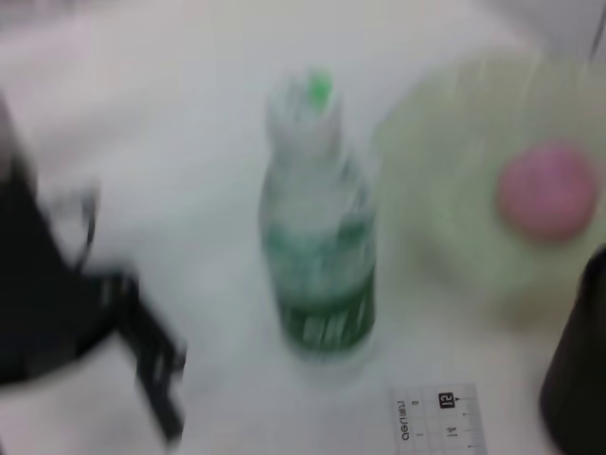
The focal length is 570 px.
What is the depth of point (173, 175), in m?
0.530
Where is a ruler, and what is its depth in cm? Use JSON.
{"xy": [436, 419], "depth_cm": 34.6}
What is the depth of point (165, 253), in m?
0.465
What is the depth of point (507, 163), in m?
0.441
